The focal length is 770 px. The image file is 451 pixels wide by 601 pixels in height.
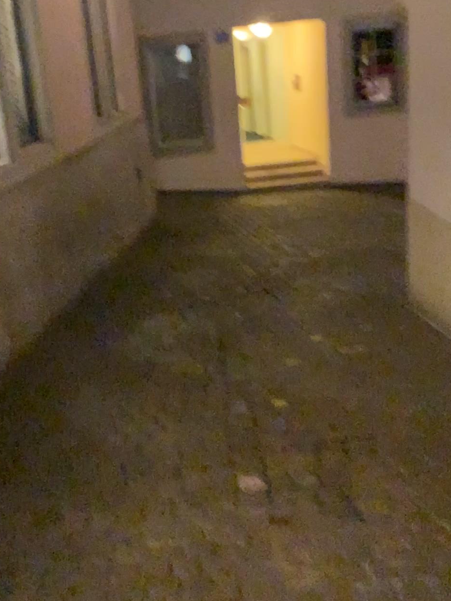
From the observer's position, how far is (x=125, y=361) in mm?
4539

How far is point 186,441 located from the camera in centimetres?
332

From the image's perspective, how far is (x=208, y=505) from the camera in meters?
2.72

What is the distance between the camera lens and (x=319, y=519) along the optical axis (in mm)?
2573

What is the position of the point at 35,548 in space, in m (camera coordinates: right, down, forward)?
(-0.61, 0.80, 2.50)

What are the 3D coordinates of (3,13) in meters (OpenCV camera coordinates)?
(-1.41, -1.83, 4.75)

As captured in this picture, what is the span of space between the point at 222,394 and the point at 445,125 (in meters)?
1.85

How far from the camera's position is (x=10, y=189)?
4.58 metres

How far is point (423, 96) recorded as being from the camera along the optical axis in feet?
14.8

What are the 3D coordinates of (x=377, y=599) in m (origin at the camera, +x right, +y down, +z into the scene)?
(0.41, 0.80, 2.13)

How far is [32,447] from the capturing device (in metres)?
3.30

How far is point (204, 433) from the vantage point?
3389 millimetres

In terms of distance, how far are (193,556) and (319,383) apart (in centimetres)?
167

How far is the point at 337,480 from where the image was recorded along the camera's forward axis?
284cm
